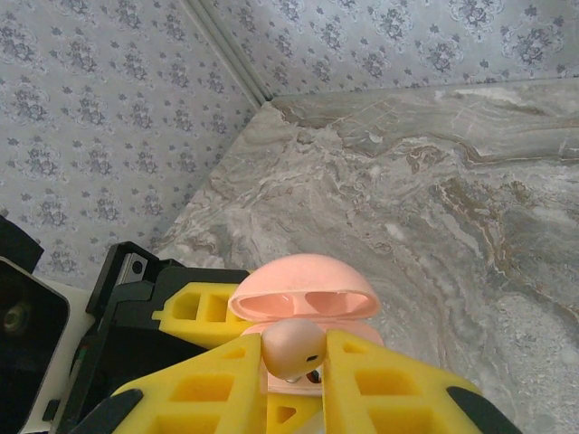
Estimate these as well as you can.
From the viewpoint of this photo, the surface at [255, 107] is 33.2 inches away.
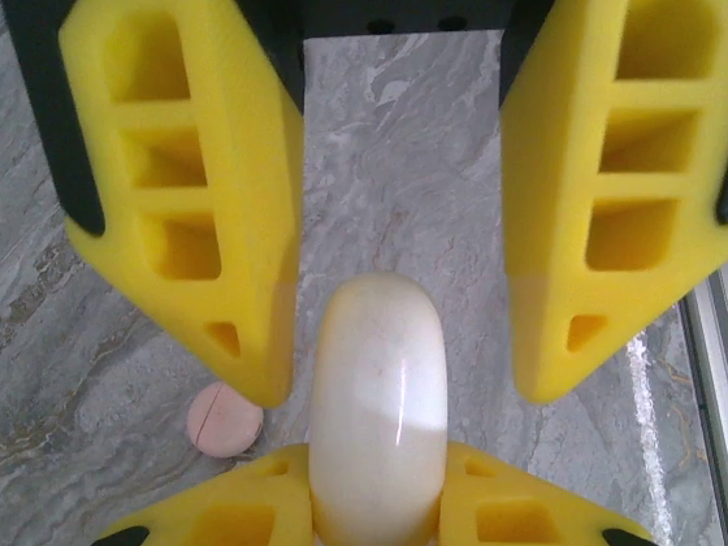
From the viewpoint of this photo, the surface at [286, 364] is 3.5 inches away.
